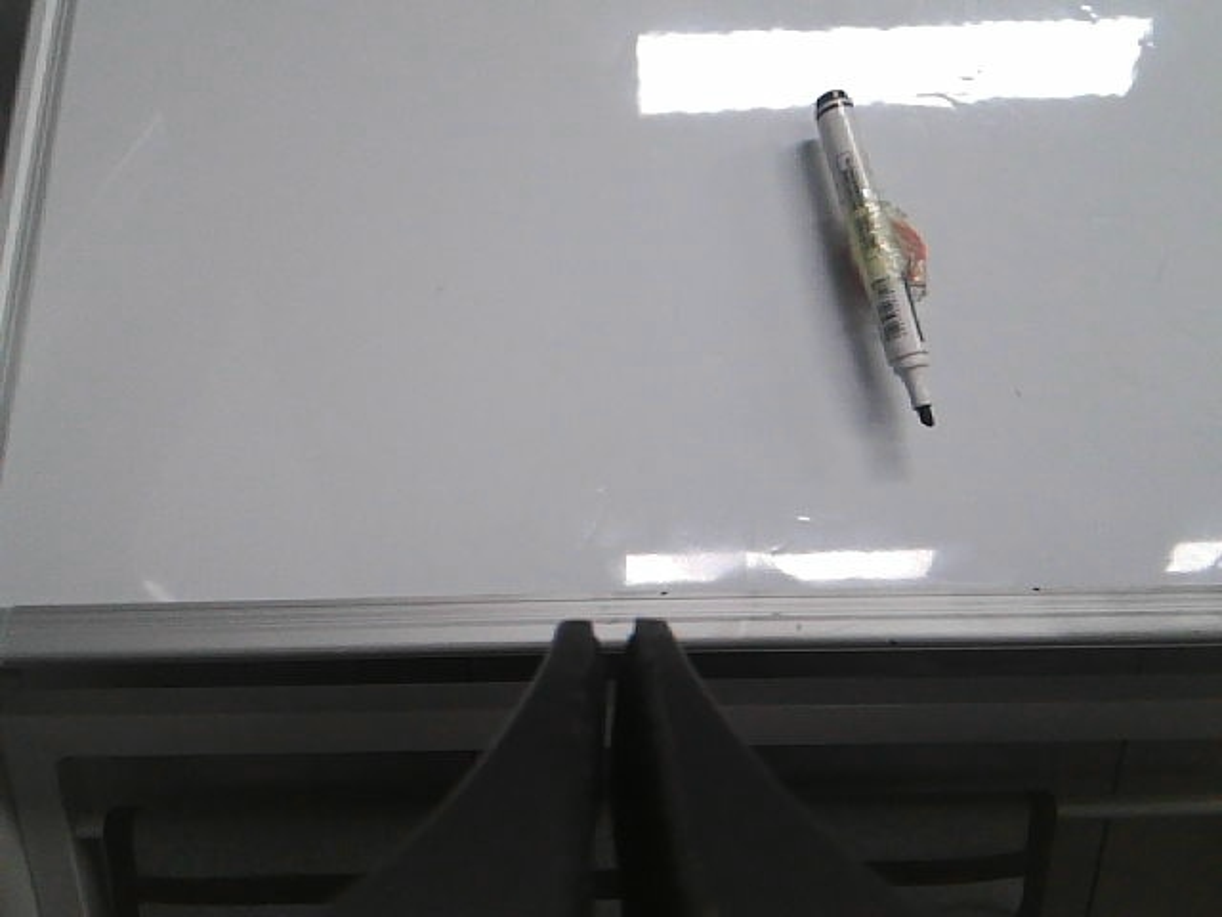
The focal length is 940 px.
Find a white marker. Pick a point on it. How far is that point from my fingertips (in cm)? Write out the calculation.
Where the fingertips would meet: pixel (608, 688), depth ≈ 11.6 cm
White marker: pixel (881, 258), depth ≈ 35.1 cm
Ahead = object depth − fingertip depth = 35.1 − 11.6 = 23.5 cm
Right of the fingertips ≈ 10.1 cm
Down from the fingertips ≈ -9.3 cm
Total distance = √(ahead² + right² + down²) = √(23.5² + 10.1² + (-9.3)²) = 27.2 cm
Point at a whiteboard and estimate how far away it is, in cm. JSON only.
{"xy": [430, 297], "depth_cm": 36.6}
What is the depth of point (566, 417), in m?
0.357
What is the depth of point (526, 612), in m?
0.339
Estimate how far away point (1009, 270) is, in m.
0.381
